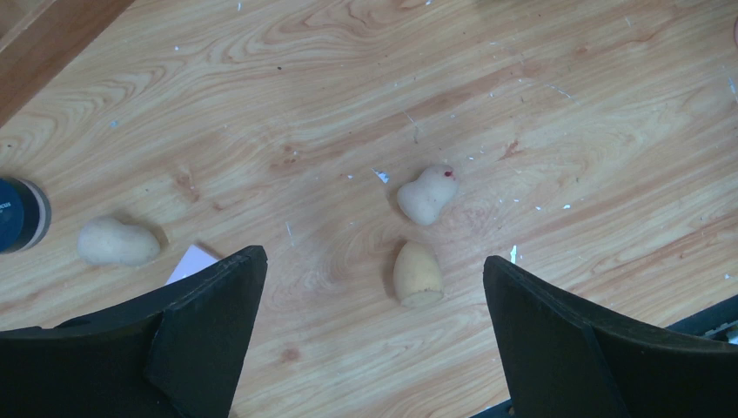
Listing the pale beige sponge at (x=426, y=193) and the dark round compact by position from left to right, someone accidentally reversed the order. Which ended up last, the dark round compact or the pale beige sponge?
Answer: the dark round compact
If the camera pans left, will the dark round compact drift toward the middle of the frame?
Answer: yes
